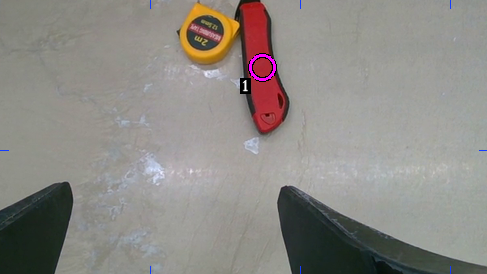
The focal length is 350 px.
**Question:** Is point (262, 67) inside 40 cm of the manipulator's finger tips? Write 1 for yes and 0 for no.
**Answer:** 1

